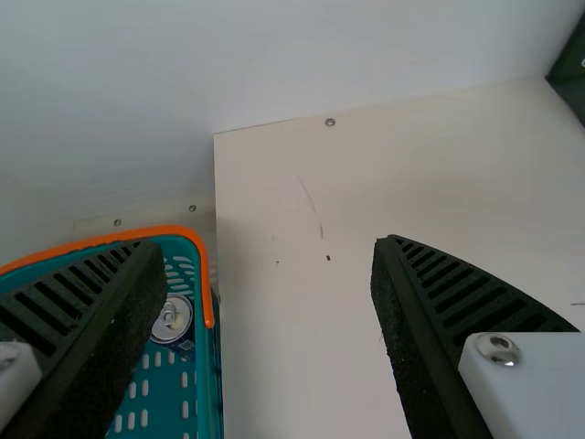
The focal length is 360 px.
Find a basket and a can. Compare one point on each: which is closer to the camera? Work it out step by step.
Basket: at (171, 400), depth: about 47.4 cm
Can: at (174, 328), depth: about 36.9 cm
Depths: 36.9 < 47.4
Answer: can
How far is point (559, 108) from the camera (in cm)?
47.1
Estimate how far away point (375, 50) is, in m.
0.437
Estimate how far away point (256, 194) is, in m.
0.460
